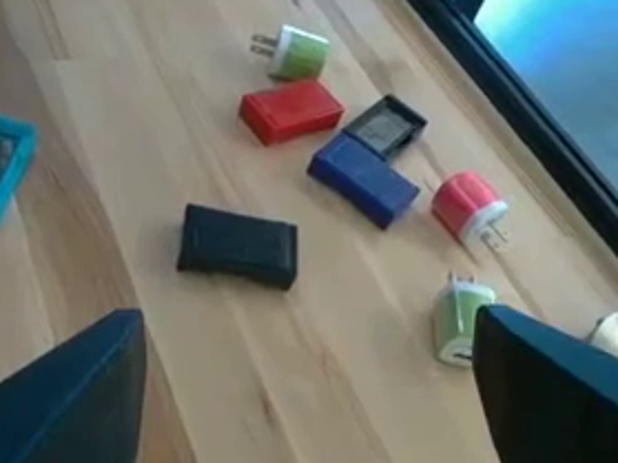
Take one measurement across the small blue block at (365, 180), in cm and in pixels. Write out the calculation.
True span ~ 6.2 cm
Edge pixels: (322, 148), (403, 209)
Apparent span = sqrt((403 - 322)**2 + (209 - 148)**2) = 101 px
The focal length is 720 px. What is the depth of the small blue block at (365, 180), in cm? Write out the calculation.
Depth = focal length * true span / apparent span = 720 * 6.2 / 101 = 44.2 cm
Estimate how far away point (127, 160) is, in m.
0.414
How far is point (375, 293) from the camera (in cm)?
39.9
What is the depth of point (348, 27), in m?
0.572
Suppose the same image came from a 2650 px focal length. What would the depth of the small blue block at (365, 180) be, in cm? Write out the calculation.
Depth = focal length * true span / apparent span = 2650 * 6.2 / 101 = 162.7 cm
